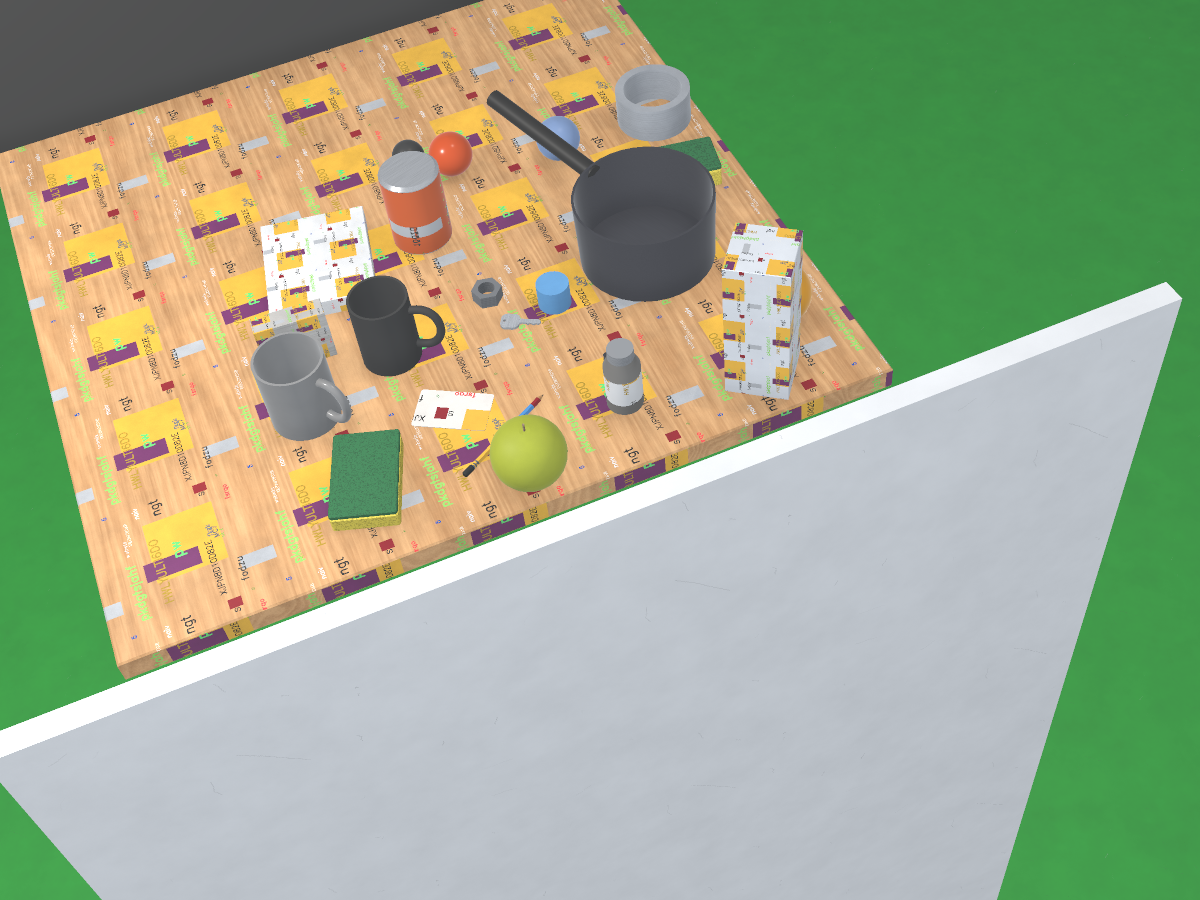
Q1. Distance of the spot at 298,761 from the lens?
A1. 1.13m

Q2. Say the depth of the can seen at 415,202.
A2. 1.81m

Q3. Judging by depth only, is the spot at 707,430 nearer to the viewer than the spot at 1086,496?
A3. no

Q4. What's the distance from my viewpoint to the mug seen at 393,332?
A4. 1.71m

